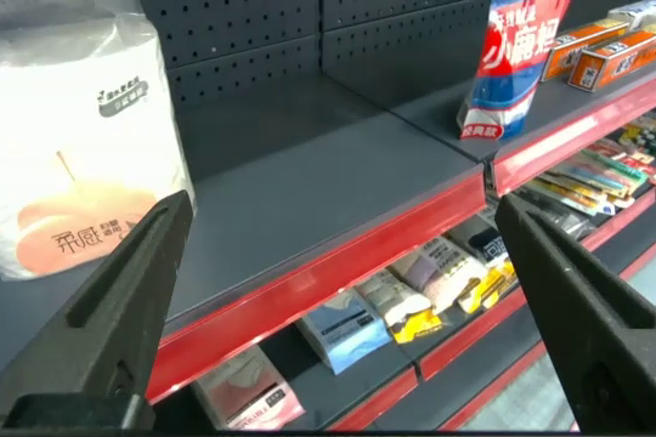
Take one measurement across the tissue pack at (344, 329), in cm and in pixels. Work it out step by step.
True size ~ 12.6 cm
Opposite edges: (315, 348), (374, 311)
Size in the image = sqrt((374 - 315)**2 + (348 - 311)**2) = 70 px
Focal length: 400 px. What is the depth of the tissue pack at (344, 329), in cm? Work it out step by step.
Distance = focal length * true size / size in the image = 400 * 12.6 / 70 = 72.0 cm
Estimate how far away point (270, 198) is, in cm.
37.8
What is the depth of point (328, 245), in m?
0.334
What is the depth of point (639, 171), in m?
1.019
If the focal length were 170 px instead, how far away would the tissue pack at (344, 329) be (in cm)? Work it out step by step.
Distance = focal length * true size / size in the image = 170 * 12.6 / 70 = 30.6 cm
